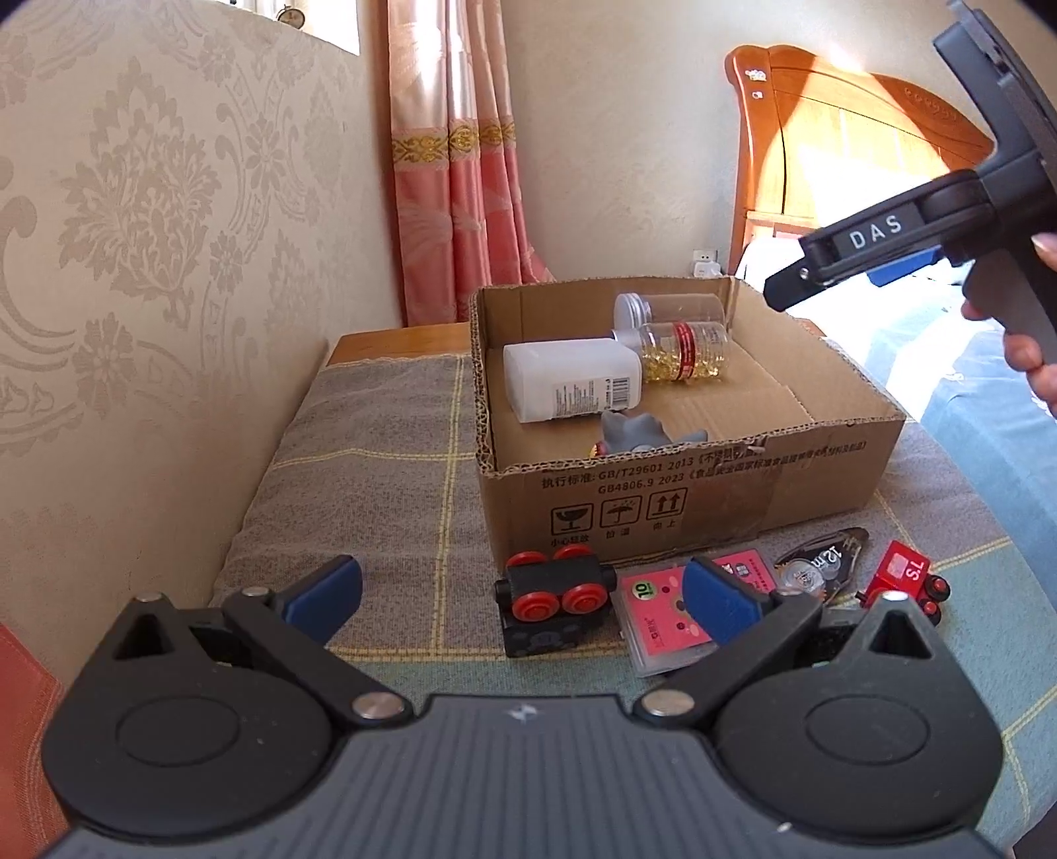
Look at the woven cloth at pixel (383, 462): is the cardboard box at pixel (694, 489) to its left or its right in the photo?
Right.
Which vertical direction in the image is the black train car at pixel (559, 610) from the woven cloth at pixel (383, 462)? Answer up or down.
Down.
Going by the photo, to move the black train car at pixel (559, 610) to where the woven cloth at pixel (383, 462) is, would you go right or left?
Left.
Is the black train car at pixel (559, 610) thinner than 87 mm across? (Y/N)
Y.
Seen from the camera, does the woven cloth at pixel (383, 462) appear farther or closer than the black train car at pixel (559, 610)?
Farther.
